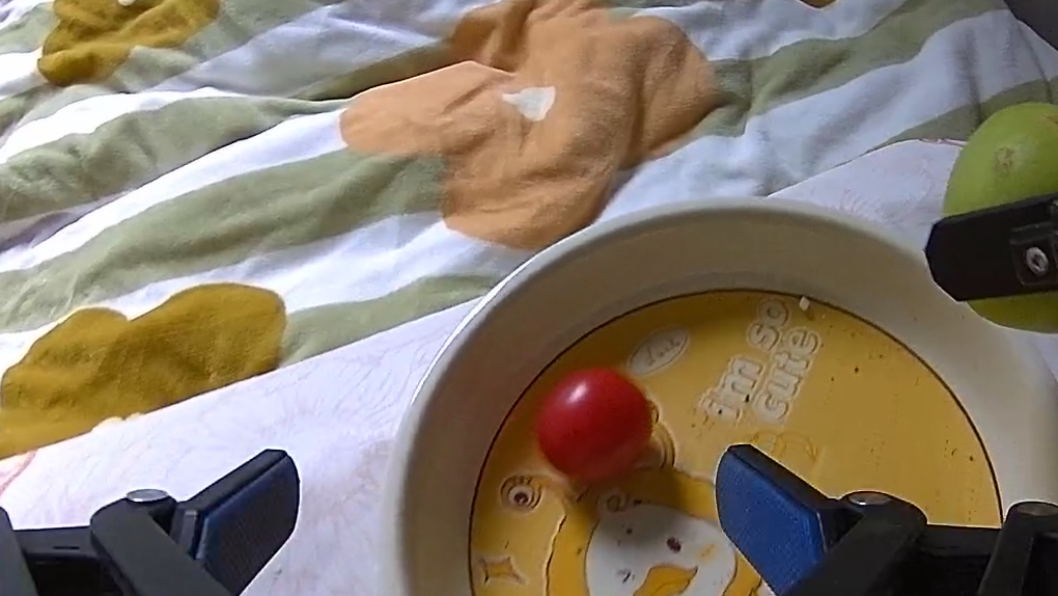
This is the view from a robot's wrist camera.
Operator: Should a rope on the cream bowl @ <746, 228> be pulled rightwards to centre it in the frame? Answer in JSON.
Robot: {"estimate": "no"}
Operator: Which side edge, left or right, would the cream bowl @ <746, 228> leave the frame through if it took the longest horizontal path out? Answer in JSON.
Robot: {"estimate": "left"}
